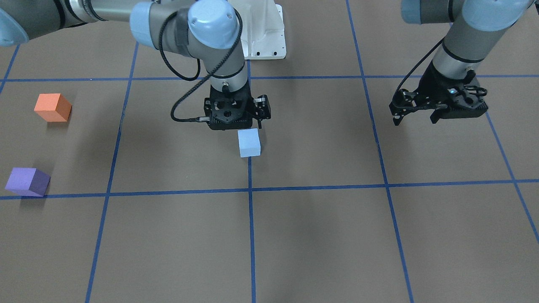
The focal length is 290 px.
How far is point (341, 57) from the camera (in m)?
1.058
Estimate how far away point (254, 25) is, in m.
0.972
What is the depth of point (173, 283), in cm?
72.5
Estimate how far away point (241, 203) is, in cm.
81.6
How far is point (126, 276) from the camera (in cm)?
72.8
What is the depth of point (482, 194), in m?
0.860
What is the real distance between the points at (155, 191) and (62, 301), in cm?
32.9
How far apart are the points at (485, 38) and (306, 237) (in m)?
0.576
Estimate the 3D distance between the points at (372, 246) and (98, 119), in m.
0.899
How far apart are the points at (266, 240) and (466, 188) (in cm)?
61.5
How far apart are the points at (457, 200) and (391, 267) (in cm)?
29.6
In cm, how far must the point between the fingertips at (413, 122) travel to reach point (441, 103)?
9.3
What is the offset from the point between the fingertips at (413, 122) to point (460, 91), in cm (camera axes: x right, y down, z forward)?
0.1, -3.6, -17.1
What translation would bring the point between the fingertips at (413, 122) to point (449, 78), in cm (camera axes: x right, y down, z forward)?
-1.4, -6.2, -16.3
